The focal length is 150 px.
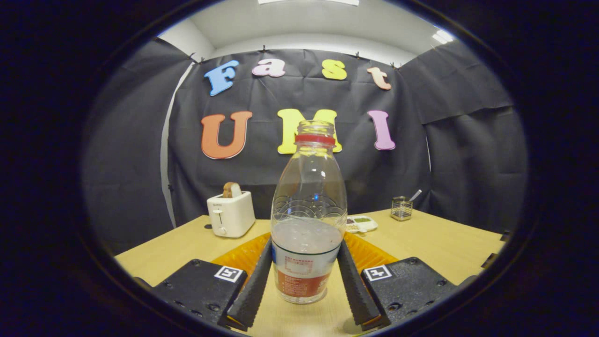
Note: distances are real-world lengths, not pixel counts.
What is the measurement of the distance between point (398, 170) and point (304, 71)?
965 mm

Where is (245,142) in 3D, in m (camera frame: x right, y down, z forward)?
(-0.302, -0.189, 0.736)

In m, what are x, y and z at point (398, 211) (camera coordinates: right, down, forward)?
(0.400, 0.178, 0.541)

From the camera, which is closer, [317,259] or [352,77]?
[317,259]

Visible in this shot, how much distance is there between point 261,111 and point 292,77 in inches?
14.05

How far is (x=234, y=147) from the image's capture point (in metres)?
0.73

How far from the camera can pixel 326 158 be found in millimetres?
108

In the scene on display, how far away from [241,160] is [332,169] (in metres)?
0.71

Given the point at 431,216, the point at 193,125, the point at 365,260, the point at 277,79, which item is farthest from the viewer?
the point at 277,79

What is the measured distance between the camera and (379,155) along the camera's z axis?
0.82 m

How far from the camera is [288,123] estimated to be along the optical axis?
2.543 feet

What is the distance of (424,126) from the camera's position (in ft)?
2.83

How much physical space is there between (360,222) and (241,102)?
0.93 metres

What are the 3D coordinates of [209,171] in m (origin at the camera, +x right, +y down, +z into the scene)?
(-0.499, -0.017, 0.701)

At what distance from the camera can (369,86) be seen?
33.66 inches

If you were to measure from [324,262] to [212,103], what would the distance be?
1.03 meters

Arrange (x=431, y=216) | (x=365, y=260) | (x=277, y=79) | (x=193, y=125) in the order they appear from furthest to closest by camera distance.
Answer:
1. (x=277, y=79)
2. (x=193, y=125)
3. (x=431, y=216)
4. (x=365, y=260)

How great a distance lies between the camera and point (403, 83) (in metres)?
0.91

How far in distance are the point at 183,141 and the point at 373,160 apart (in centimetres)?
112.1

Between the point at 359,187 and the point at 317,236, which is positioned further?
the point at 359,187

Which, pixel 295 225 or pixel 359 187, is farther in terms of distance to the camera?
pixel 359 187

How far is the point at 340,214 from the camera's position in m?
0.11

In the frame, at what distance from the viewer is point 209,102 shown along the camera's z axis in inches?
28.27
